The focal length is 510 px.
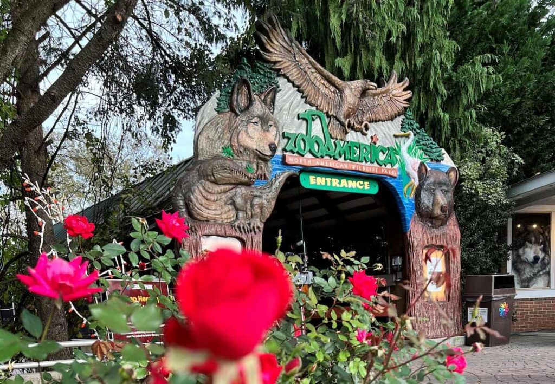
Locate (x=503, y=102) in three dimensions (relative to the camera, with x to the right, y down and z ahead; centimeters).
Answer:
(480, -191, 1088)

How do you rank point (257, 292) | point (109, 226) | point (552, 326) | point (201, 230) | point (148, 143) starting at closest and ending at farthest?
1. point (257, 292)
2. point (201, 230)
3. point (109, 226)
4. point (148, 143)
5. point (552, 326)

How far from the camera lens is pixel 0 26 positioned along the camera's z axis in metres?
4.77

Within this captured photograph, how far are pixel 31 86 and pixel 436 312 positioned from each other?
20.0 feet

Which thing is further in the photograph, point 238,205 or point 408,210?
point 408,210

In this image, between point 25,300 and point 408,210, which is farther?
point 408,210

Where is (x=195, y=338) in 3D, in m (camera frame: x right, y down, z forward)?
(-0.06, 0.11, 0.37)

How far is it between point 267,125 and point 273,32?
4.07 ft

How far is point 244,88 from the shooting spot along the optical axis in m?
6.07

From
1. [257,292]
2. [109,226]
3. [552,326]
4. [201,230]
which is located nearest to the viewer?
[257,292]

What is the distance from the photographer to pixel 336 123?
689cm

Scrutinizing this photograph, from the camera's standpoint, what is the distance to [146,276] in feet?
6.68

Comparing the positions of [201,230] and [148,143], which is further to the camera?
[148,143]

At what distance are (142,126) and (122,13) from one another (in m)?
4.80

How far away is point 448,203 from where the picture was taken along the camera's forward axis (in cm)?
800

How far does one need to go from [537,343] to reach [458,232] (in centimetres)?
241

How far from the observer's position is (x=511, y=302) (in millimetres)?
8617

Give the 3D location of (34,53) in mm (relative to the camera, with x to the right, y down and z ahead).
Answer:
(-2523, -1438, 5324)

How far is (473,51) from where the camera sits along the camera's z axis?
10.7m

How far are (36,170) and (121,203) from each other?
194cm

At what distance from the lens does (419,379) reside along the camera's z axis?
1.49m

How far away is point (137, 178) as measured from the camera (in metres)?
8.06

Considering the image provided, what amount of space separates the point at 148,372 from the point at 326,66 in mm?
7808
